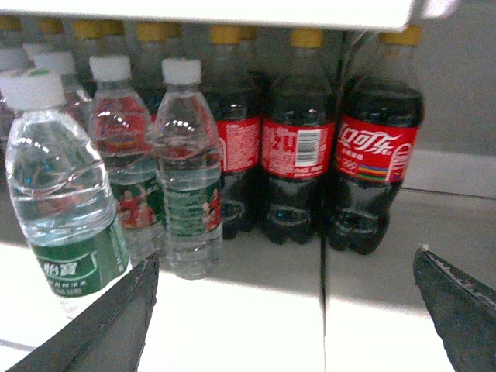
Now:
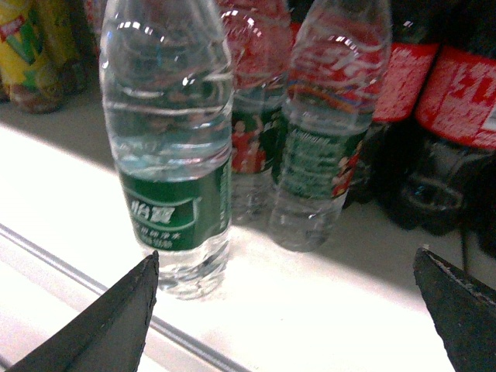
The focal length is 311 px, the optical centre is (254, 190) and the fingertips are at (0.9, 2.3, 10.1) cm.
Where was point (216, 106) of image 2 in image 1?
[95, 185]
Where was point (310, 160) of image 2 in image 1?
[181, 209]
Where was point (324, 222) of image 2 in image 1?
[209, 251]
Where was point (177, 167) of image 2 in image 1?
[74, 233]
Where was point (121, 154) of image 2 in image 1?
[30, 233]
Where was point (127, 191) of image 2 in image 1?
[39, 258]
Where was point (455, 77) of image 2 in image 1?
[270, 137]
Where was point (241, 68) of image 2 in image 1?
[120, 152]
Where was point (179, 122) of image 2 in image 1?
[70, 201]
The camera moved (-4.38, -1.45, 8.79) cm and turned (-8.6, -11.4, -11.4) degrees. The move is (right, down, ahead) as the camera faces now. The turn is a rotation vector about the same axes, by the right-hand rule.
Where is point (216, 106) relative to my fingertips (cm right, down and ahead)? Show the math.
Match in image 1: (95, 185)
Lens distortion: small
Without the rotation = (95, 185) rotated by (8.6, 11.4, 11.4) degrees = (172, 116)
Disparity in x = 172 − 216 = -44 px
Pixels from centre = 172 − 254 = -82 px
Depth = (focal length × move right − pixels from centre × move ahead) ÷ disparity = (311 × (-4.38) − (-82) × 8.79) ÷ (-44) = (-1362.18 − (-720.78)) ÷ (-44) = -641.4 ÷ (-44) = 14.6 cm
Right of the camera = (x − centre x) × depth ÷ focal length = (216 − 254) × 14.6 ÷ 311 = -1.8 cm
Down from the camera = (y − centre y) × depth ÷ focal length = (106 − 190) × 14.6 ÷ 311 = -3.9 cm
From the fingertips = (right, down, depth) − fingertips = (-1.8, -3.9, 14.6) − (0.9, 2.3, 10.1) = (-2.7, -6.2, 4.5) cm
Between the fingers? no
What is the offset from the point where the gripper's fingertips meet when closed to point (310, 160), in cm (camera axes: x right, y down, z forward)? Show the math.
Match in image 1: (181, 209)
Lens distortion: small
Without the rotation = (181, 209) rotated by (8.6, 11.4, 11.4) degrees = (246, 154)
Disparity in x = 246 − 310 = -64 px
Pixels from centre = 246 − 254 = -8 px
Depth = (focal length × move right − pixels from centre × move ahead) ÷ disparity = (311 × (-4.38) − (-8) × 8.79) ÷ (-64) = (-1362.18 − (-70.32)) ÷ (-64) = -1291.86 ÷ (-64) = 20.2 cm
Right of the camera = (x − centre x) × depth ÷ focal length = (310 − 254) × 20.2 ÷ 311 = 3.6 cm
Down from the camera = (y − centre y) × depth ÷ focal length = (160 − 190) × 20.2 ÷ 311 = -1.9 cm
From the fingertips = (right, down, depth) − fingertips = (3.6, -1.9, 20.2) − (0.9, 2.3, 10.1) = (2.7, -4.2, 10.1) cm
Between the fingers? no
